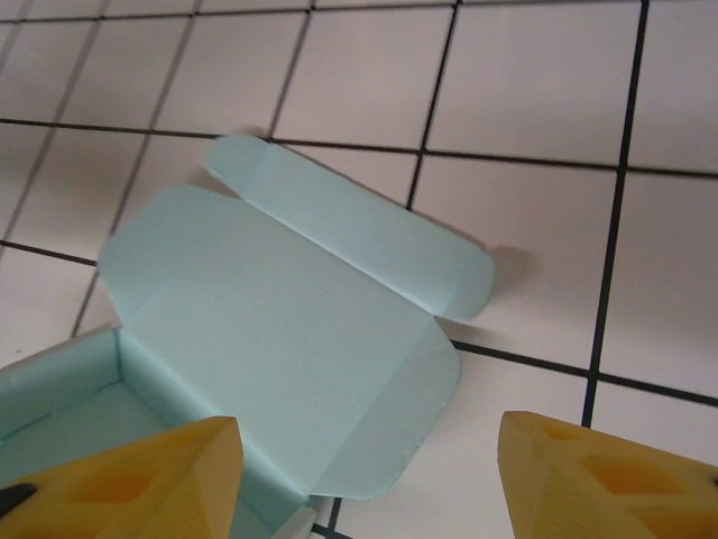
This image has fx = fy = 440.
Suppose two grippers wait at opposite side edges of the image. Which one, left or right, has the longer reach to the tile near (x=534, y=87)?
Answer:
Left
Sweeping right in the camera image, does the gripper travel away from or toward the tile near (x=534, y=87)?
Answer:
Toward
